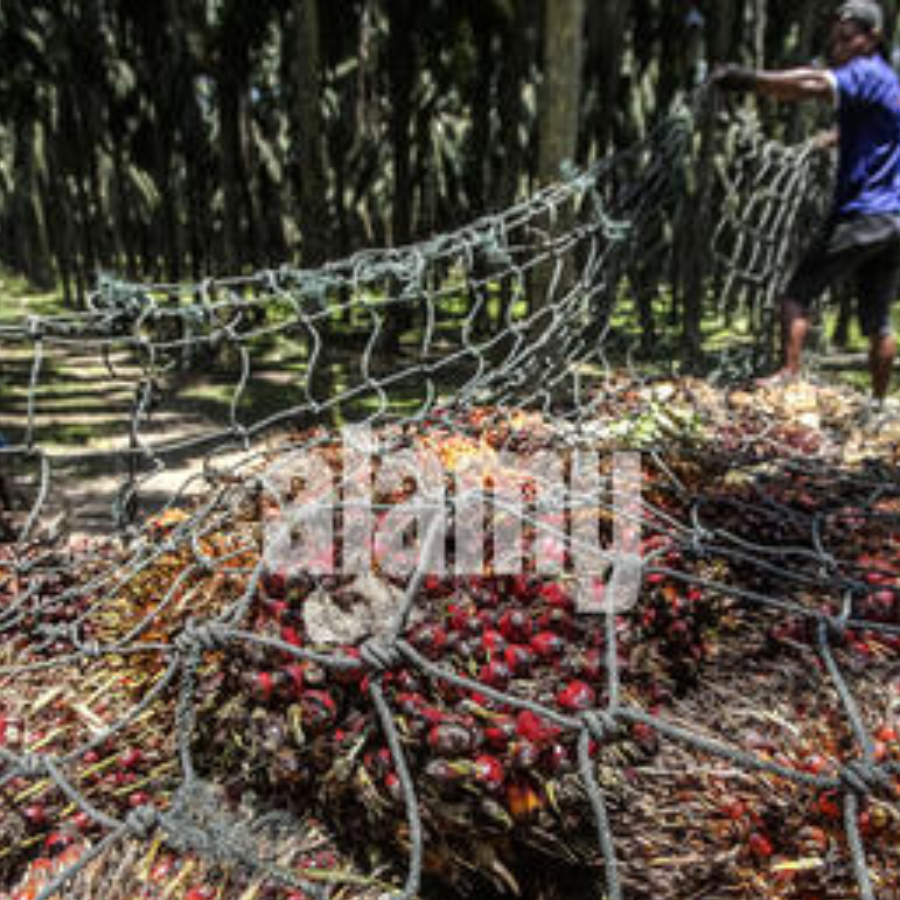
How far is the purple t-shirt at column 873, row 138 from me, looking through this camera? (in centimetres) 393.7
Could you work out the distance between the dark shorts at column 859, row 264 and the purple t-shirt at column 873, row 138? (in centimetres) 52.3
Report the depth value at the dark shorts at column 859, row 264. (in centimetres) 413.0
